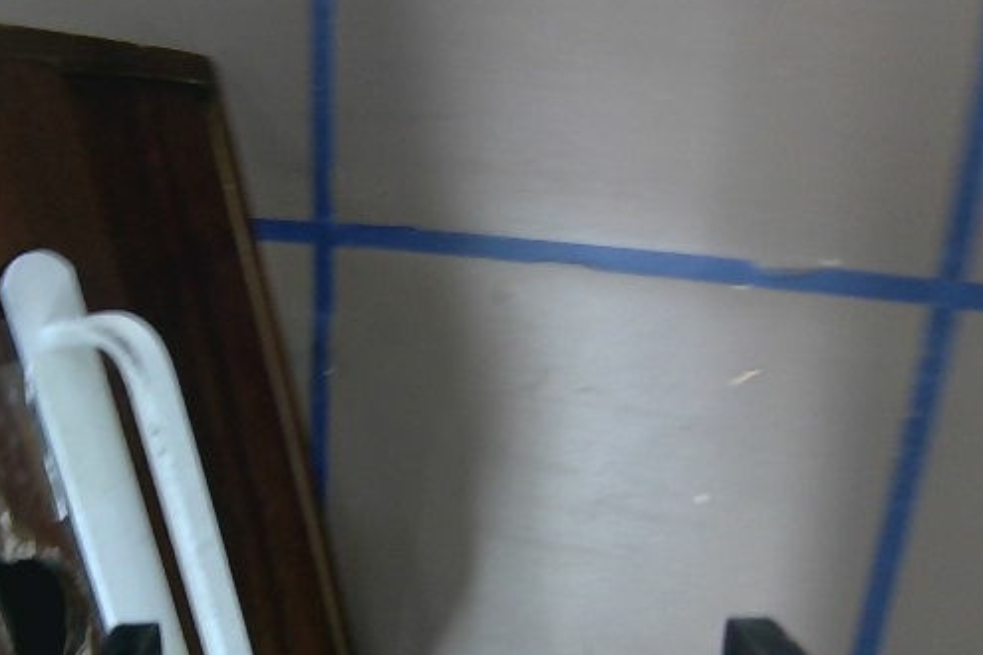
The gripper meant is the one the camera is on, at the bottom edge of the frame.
What advance is still needed to bring the fingertips level with the handle located at <149, 538>?
1) 0.06 m
2) 0.13 m

2

What direction, left or right, puts the gripper in line with the handle located at <149, 538>?
1) right
2) left

2

